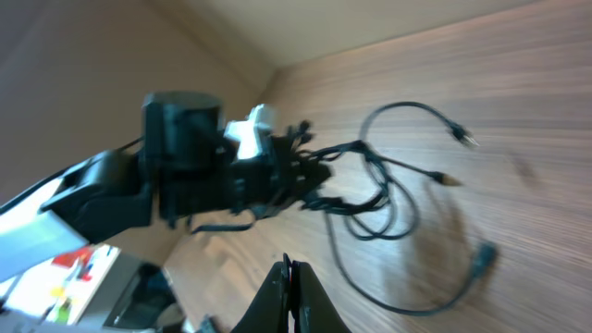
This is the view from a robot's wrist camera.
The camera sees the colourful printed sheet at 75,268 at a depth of 183.7 cm.
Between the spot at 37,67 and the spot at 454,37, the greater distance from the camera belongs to the spot at 37,67.
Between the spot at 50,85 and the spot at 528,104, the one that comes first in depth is the spot at 528,104.
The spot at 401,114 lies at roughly 55.0 cm from the camera.
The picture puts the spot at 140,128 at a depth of 89.4 cm.
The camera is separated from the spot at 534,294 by 29.8 cm.
